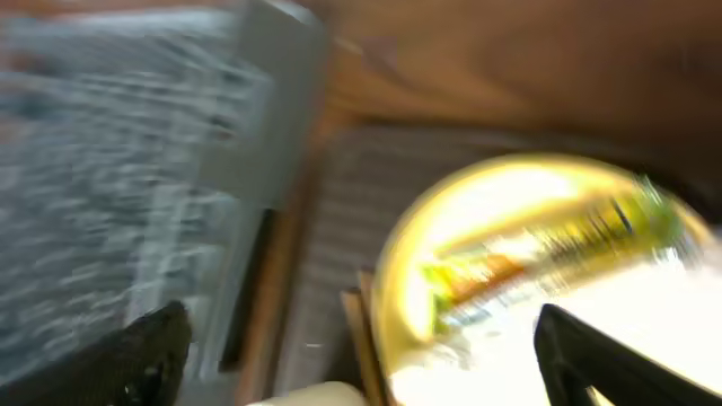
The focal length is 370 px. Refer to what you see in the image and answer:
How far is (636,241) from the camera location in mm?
186

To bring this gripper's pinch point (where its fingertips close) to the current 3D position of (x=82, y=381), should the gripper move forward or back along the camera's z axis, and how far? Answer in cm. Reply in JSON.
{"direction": "back", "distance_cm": 3.4}

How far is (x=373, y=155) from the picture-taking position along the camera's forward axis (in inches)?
10.85

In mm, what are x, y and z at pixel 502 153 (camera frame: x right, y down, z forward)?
(92, -30, 232)

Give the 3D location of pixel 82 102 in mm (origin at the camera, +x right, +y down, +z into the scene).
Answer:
(-353, -128, 466)

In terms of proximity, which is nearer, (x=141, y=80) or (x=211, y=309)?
(x=211, y=309)

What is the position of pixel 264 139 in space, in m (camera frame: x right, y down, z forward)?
(-0.078, -0.052, 0.305)

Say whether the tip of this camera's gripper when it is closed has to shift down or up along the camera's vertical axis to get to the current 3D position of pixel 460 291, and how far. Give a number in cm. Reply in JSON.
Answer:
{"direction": "down", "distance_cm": 2.2}

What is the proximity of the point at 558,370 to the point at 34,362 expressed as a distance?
22.72 inches

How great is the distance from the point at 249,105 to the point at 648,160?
0.285m

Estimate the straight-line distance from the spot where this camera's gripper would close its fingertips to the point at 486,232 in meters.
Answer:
0.156

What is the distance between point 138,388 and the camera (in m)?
0.079

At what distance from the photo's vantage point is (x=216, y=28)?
13.88 inches

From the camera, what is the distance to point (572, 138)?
214 mm

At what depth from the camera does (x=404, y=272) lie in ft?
0.804

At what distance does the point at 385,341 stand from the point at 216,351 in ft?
0.487

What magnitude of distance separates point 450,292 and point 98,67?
0.497 metres

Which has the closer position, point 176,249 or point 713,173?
point 713,173

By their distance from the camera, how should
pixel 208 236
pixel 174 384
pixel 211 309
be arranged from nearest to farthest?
1. pixel 174 384
2. pixel 211 309
3. pixel 208 236

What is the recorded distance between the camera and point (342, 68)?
0.300 metres

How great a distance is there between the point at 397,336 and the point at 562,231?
0.121m

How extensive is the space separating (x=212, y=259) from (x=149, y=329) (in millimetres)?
248

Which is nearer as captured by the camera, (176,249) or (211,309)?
(211,309)

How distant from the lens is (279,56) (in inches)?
12.28

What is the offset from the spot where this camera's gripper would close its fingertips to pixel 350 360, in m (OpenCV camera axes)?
(-0.005, 0.080, 0.168)

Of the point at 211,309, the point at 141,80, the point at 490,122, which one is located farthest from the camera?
the point at 141,80

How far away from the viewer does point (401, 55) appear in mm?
275
